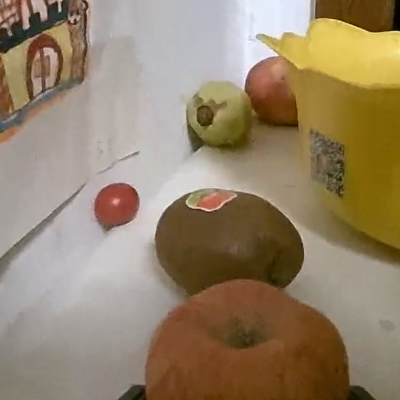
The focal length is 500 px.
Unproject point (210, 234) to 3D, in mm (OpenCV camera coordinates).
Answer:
(4, 14, 193)

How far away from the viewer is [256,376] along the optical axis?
11.5 centimetres

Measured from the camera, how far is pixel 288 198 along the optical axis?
315 millimetres

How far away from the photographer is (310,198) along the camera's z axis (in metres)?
0.317

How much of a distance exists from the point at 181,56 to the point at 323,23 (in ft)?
0.348

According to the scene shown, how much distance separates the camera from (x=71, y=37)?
0.228m

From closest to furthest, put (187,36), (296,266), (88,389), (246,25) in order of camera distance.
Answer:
(88,389) < (296,266) < (187,36) < (246,25)

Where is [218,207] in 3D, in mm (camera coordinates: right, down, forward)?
(7, 3, 204)

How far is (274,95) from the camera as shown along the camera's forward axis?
1.390ft

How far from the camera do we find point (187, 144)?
1.258ft

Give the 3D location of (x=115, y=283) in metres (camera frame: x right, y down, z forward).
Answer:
(-0.042, 0.040, 0.240)

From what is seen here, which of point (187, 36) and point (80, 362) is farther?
point (187, 36)

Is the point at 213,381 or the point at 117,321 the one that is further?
the point at 117,321

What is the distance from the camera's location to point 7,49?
187mm

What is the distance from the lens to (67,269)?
9.74 inches

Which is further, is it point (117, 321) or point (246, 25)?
point (246, 25)

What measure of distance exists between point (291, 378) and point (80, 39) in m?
0.193

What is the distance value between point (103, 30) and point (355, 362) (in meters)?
0.208

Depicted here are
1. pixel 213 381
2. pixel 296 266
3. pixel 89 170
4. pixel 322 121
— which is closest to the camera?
pixel 213 381

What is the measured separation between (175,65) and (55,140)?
0.499 ft

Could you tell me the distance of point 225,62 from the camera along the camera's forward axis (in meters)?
0.446

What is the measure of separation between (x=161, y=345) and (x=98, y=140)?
0.163 metres

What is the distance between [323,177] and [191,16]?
0.187 meters
